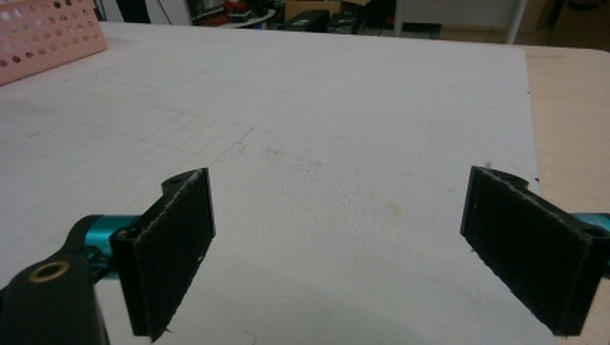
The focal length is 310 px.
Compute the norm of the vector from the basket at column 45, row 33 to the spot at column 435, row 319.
53.0 cm.
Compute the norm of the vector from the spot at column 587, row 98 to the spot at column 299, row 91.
27.2 cm.
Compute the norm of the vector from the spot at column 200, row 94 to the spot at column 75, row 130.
11.4 cm.
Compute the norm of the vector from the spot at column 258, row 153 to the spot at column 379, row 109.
10.9 cm.
